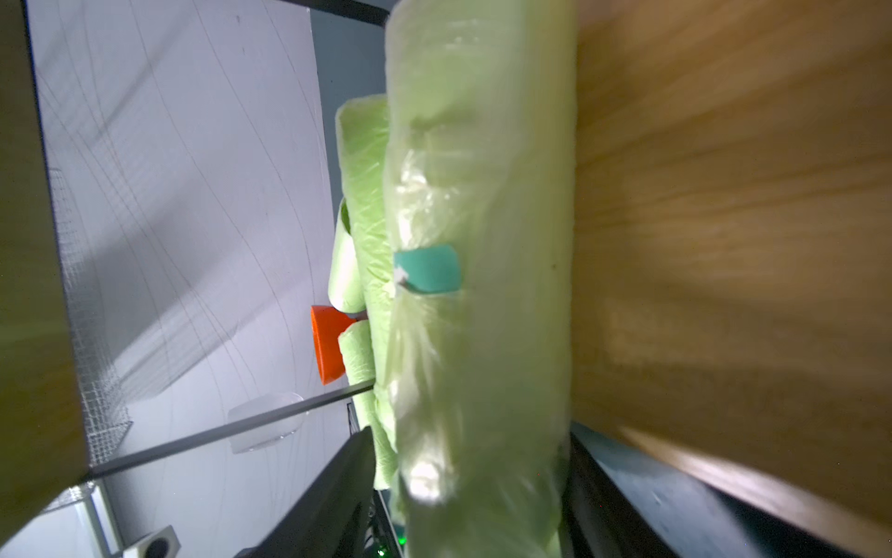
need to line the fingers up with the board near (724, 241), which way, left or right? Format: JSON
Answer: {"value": "right"}
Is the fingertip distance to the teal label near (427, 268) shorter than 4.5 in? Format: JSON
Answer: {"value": true}
